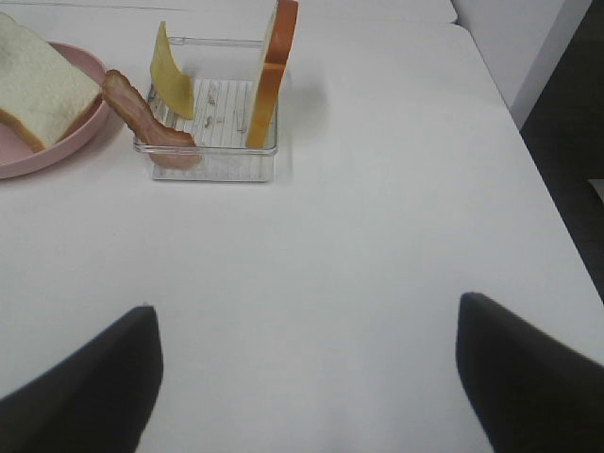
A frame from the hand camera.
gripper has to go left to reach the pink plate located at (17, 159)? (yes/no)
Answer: yes
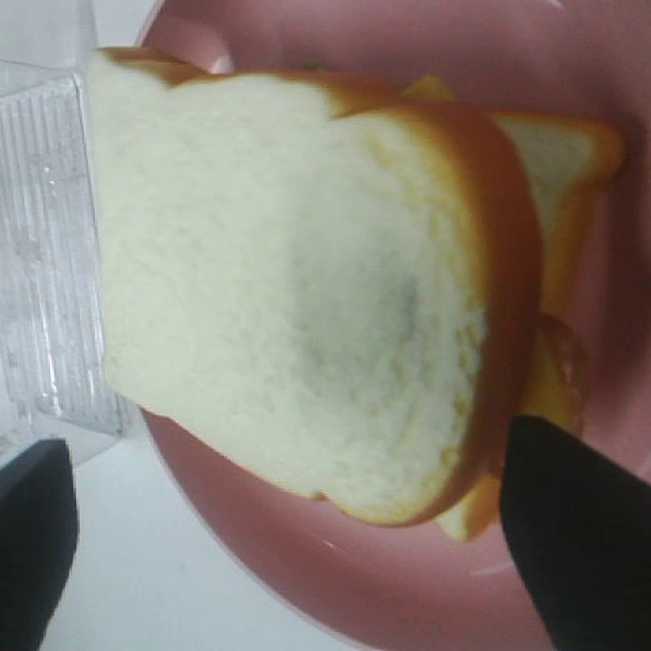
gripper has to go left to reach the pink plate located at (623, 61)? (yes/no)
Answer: no
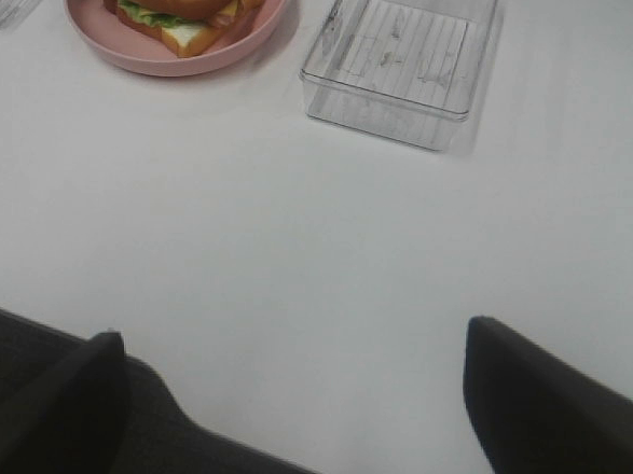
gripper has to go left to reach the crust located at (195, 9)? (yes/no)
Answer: yes
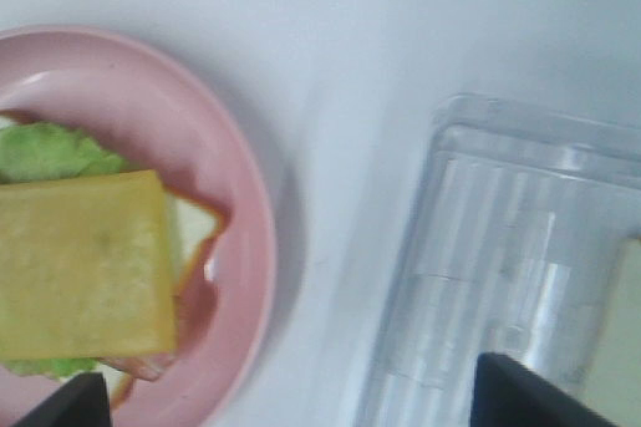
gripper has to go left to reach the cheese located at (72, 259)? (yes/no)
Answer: yes
